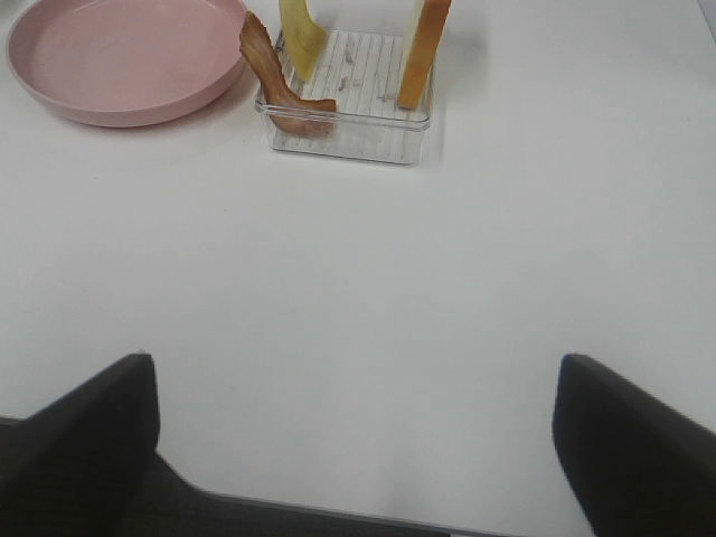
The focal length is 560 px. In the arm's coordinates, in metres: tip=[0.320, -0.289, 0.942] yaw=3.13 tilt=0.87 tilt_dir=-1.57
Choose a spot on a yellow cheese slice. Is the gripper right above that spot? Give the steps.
Yellow cheese slice: at (300, 34)
Where the gripper would land: (354, 495)
Offset right in the picture ≈ -0.046 m
Offset up in the picture ≈ 0.368 m
Picture right, in the arm's axes = (cos(yaw), sin(yaw)) = (cos(3.13), sin(3.13)) = (-1.000, 0.012)
Picture up, in the arm's axes = (-sin(yaw), cos(yaw)) = (-0.012, -1.000)
Move = offset right × picture right + offset up × picture up = -0.046 × (-1.000, 0.012) + 0.368 × (-0.012, -1.000) = (0.042, -0.369) m
Target = tip + move = (0.320, -0.289) + (0.042, -0.369) = (0.362, -0.658) m
Distance to move = √(0.042² + (-0.369)²) = 0.371 m
Lined up (within 0.02 m)? 0.371 ≥ 0.02, so no
